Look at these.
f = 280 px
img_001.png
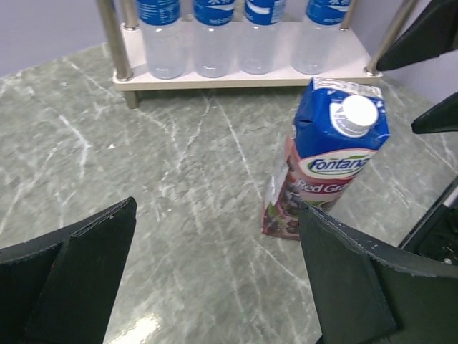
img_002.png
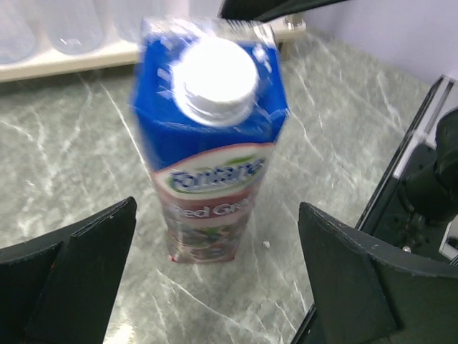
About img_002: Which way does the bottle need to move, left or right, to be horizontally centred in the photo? Right.
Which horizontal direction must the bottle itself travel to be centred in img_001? Right.
